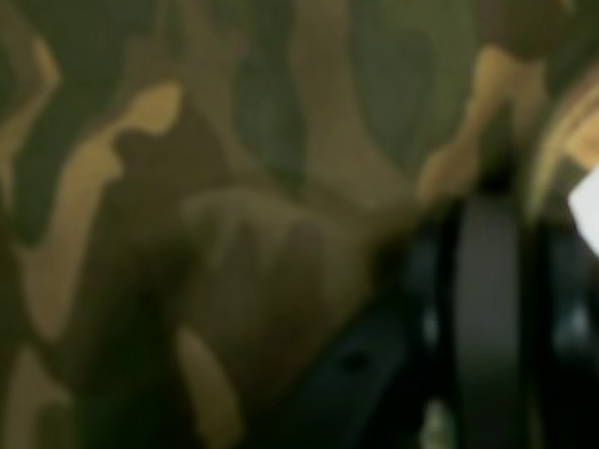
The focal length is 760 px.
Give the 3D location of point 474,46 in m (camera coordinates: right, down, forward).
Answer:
(0.028, -0.029, 0.121)

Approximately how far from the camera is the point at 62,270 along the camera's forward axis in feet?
0.46

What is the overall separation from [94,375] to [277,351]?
1.24 inches

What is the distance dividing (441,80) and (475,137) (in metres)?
0.01

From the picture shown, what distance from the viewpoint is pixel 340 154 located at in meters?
0.13

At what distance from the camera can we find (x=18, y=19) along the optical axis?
0.463ft

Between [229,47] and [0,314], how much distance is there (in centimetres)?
5.8

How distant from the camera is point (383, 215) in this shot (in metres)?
0.12

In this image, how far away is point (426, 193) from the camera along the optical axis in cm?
12.2

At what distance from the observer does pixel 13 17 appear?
141 millimetres

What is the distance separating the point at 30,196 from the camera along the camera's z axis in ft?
0.46

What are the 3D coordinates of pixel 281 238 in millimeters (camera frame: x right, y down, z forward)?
(-2, 2, 128)

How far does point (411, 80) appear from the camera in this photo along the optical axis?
0.406 feet

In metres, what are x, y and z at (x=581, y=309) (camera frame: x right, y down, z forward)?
(0.034, 0.010, 0.086)

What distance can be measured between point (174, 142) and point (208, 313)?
0.093ft

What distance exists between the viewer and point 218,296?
130mm

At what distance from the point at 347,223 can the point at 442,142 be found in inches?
0.79

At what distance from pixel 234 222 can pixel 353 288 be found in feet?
0.07
